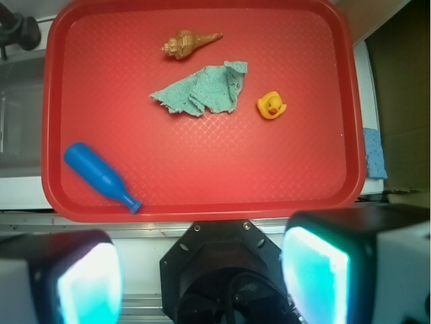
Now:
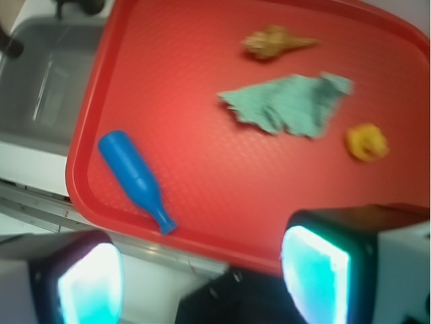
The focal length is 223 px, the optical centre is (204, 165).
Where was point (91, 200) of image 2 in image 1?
[70, 204]
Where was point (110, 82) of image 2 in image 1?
[60, 104]
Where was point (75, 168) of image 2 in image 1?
[50, 181]
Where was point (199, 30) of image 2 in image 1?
[123, 44]
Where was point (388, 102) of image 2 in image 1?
[285, 71]
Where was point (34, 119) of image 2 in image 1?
[1, 152]
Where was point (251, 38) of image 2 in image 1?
[167, 45]
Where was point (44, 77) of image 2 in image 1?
[2, 113]
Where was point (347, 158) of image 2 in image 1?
[261, 122]
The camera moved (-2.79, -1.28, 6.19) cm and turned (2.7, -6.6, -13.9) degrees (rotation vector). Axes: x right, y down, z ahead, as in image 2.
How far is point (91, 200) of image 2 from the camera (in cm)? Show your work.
Same point in image 1: (70, 204)
Lens distortion: small
Corrected for the turn = (70, 204) rotated by (-2.7, 6.6, 13.9) degrees = (96, 183)
Parallax in y = 183 - 200 = -17 px
Pixels from centre = 183 - 165 = 18 px
Depth = (focal length * move down - pixels from centre * move ahead) / parallax = (223 * (-1.28) - 18 * 6.19) / (-17) = (-285.44 - 111.42) / (-17) = -396.86 / (-17) = 23.3 cm
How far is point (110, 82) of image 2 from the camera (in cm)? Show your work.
Same point in image 1: (60, 104)
Lens distortion: too large to triangulate
Depth by eye ≈ 24.6 cm
